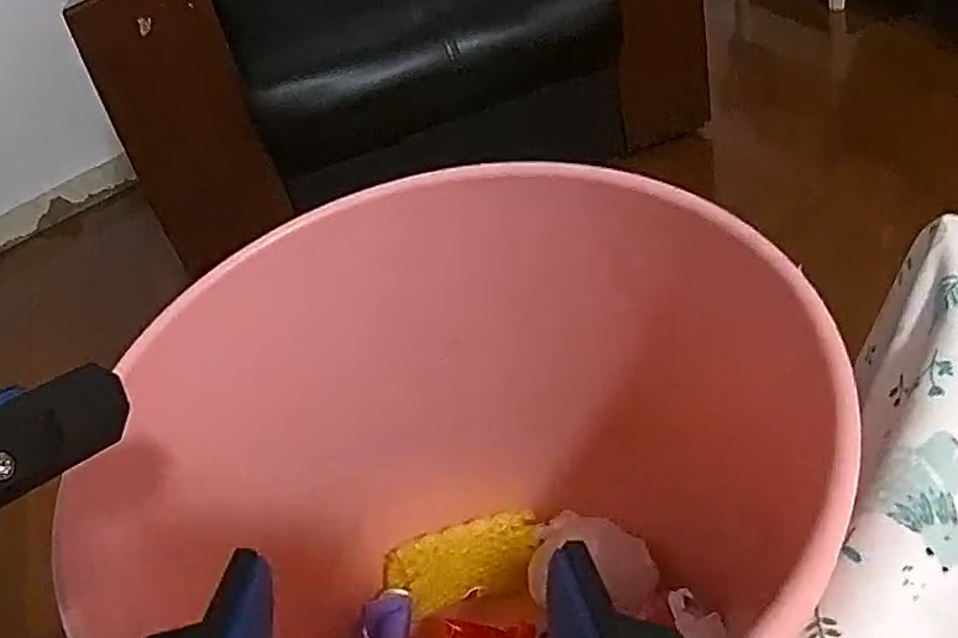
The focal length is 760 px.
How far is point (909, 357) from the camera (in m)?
0.206
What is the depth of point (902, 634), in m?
0.147
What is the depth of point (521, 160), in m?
1.124
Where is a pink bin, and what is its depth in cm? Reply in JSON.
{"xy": [438, 348], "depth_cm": 31.4}
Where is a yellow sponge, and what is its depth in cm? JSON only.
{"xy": [486, 554], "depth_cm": 37.3}
